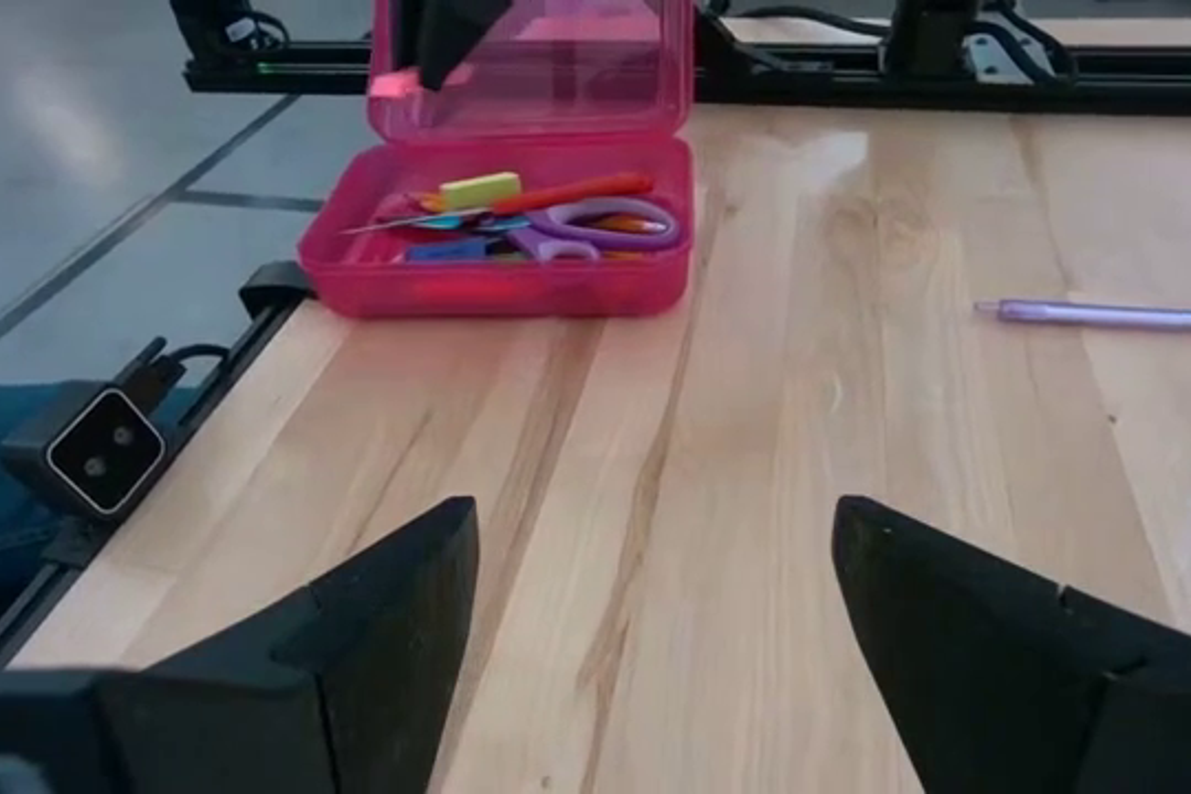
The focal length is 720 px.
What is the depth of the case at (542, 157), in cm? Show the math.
Actual span ≈ 21.7 cm
Opposite edges: (353, 159), (690, 156)
Apparent span = √((690 - 353)² + (159 - 156)²) = 337 px
Depth = focal length · actual span / apparent span = 720 · 21.7 / 337 = 46.4 cm
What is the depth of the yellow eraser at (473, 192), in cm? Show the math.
Actual span ≈ 5.0 cm
Opposite edges: (441, 199), (519, 184)
Apparent span = √((519 - 441)² + (199 - 184)²) = 79 px
Depth = focal length · actual span / apparent span = 720 · 5.0 / 79 = 45.6 cm
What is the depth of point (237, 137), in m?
2.580
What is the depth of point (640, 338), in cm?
37.4
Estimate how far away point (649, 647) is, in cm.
25.7
